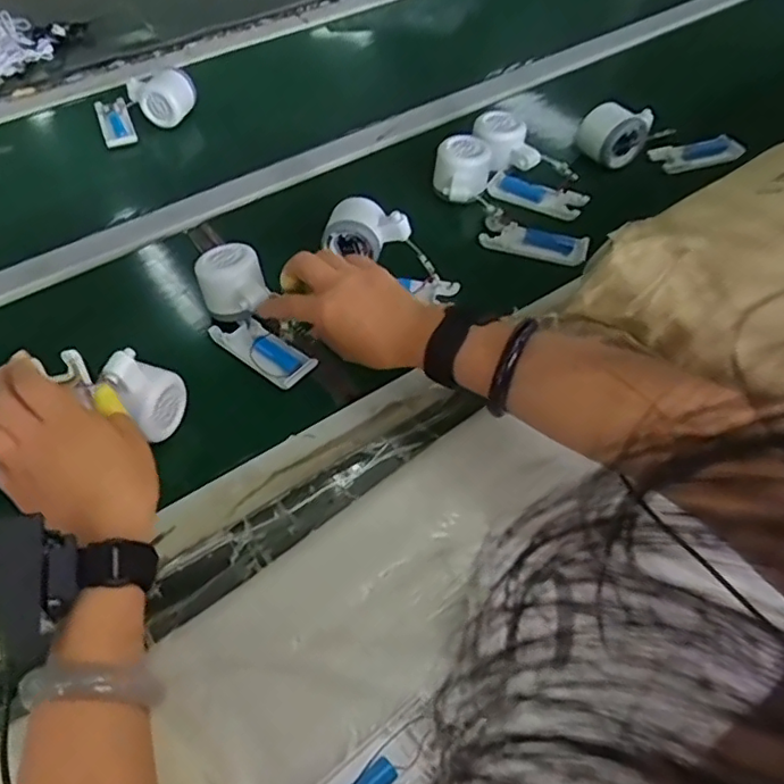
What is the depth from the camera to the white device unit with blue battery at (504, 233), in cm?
67.4
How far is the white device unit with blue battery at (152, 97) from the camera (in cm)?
82.3
